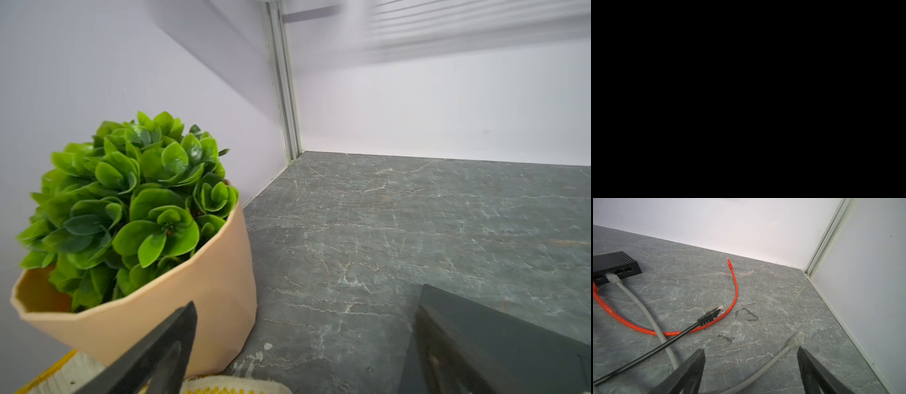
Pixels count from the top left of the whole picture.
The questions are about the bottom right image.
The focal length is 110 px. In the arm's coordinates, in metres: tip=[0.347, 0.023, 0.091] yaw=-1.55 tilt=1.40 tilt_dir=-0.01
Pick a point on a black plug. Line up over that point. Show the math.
Black plug: pixel (714, 314)
Where the gripper would land: (739, 385)
Gap right in the picture ≈ -0.049 m
Gap up in the picture ≈ 0.075 m
Picture right, in the arm's axes = (cos(yaw), sin(yaw)) = (cos(-1.55), sin(-1.55)) = (0.021, -1.000)
Picture up, in the arm's axes = (-sin(yaw), cos(yaw)) = (1.000, 0.021)
Move = gap right · picture right + gap up · picture up = -0.049 · (0.021, -1.000) + 0.075 · (1.000, 0.021) = (0.074, 0.051) m
Target = tip + move = (0.347, 0.023) + (0.074, 0.051) = (0.421, 0.074) m
Distance to move = √(0.074² + 0.051²) = 0.090 m
Lined up to begin with (within 0.02 m)? 0.090 ≥ 0.02, so no
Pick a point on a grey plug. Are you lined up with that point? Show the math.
Grey plug: pixel (796, 338)
Where the gripper would land: (739, 385)
Gap right in the picture ≈ 0.097 m
Gap up in the picture ≈ 0.065 m
Picture right, in the arm's axes = (cos(yaw), sin(yaw)) = (cos(-1.55), sin(-1.55)) = (0.021, -1.000)
Picture up, in the arm's axes = (-sin(yaw), cos(yaw)) = (1.000, 0.021)
Move = gap right · picture right + gap up · picture up = 0.097 · (0.021, -1.000) + 0.065 · (1.000, 0.021) = (0.067, -0.096) m
Target = tip + move = (0.347, 0.023) + (0.067, -0.096) = (0.414, -0.073) m
Distance to move = √(0.067² + (-0.096)²) = 0.117 m
Lined up (within 0.02 m)? 0.117 ≥ 0.02, so no
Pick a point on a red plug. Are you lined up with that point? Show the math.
Red plug: pixel (729, 263)
Where the gripper would land: (739, 385)
Gap right in the picture ≈ -0.053 m
Gap up in the picture ≈ 0.267 m
Picture right, in the arm's axes = (cos(yaw), sin(yaw)) = (cos(-1.55), sin(-1.55)) = (0.021, -1.000)
Picture up, in the arm's axes = (-sin(yaw), cos(yaw)) = (1.000, 0.021)
Move = gap right · picture right + gap up · picture up = -0.053 · (0.021, -1.000) + 0.267 · (1.000, 0.021) = (0.266, 0.059) m
Target = tip + move = (0.347, 0.023) + (0.266, 0.059) = (0.613, 0.082) m
Distance to move = √(0.266² + 0.059²) = 0.272 m
Lined up (within 0.02 m)? 0.272 ≥ 0.02, so no
